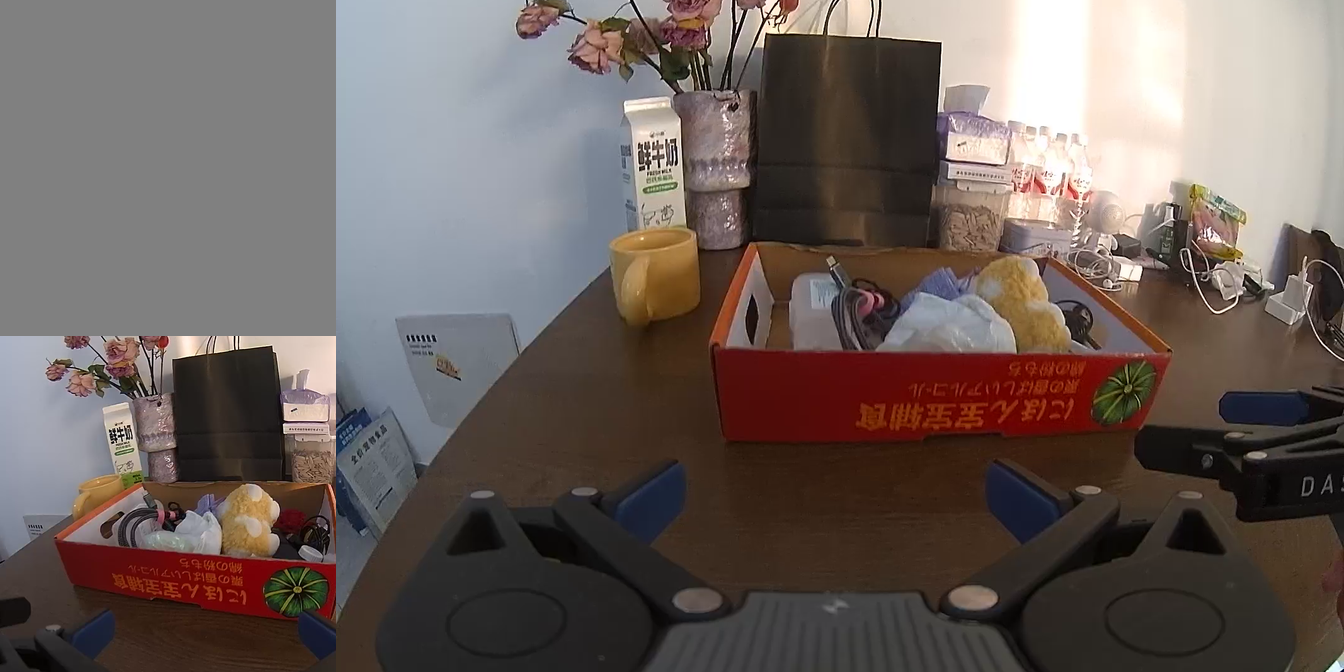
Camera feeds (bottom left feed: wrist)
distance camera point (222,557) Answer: 238 mm
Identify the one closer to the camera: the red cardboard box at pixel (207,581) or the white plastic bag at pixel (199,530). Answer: The red cardboard box
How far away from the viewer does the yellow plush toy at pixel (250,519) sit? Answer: 277 mm
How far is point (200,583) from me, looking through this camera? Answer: 262 mm
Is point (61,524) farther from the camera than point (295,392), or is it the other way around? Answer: Point (61,524)
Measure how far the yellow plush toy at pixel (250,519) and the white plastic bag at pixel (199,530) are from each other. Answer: 65 mm
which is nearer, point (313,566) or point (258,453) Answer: Point (313,566)
